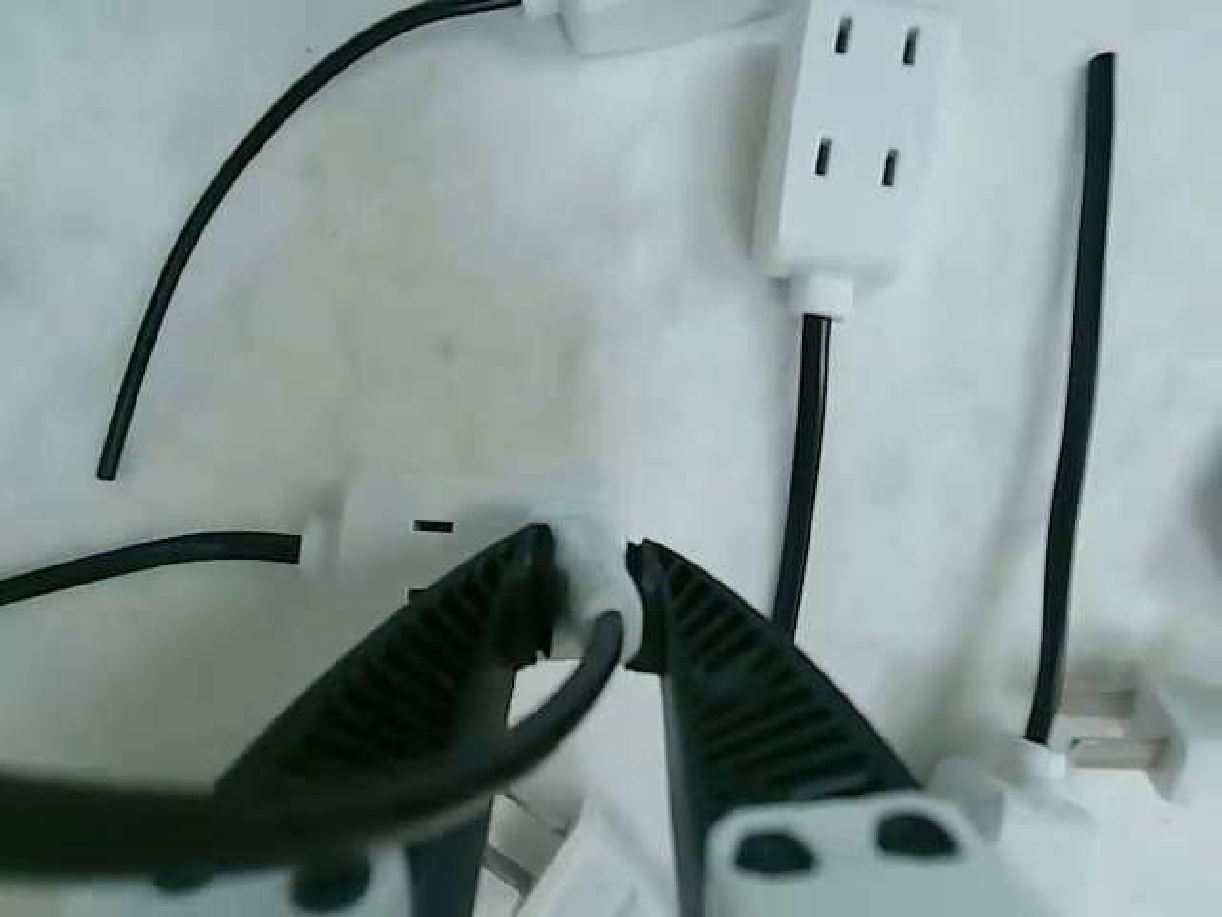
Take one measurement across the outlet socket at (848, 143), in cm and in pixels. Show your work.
True size ≈ 2.8 cm
Edges: (769, 131), (929, 156)
Size in the image = √((929 − 769)² + (156 − 131)²) = 162 px
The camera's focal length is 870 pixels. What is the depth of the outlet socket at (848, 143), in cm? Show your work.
Distance from the camera = focal length × true size / size in the image = 870 × 2.8 / 162 = 15.0 cm
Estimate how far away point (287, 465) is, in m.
0.171
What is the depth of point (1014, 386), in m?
0.165
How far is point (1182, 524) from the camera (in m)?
0.163
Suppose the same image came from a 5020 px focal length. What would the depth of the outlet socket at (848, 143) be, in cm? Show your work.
Distance from the camera = focal length × true size / size in the image = 5020 × 2.8 / 162 = 86.8 cm
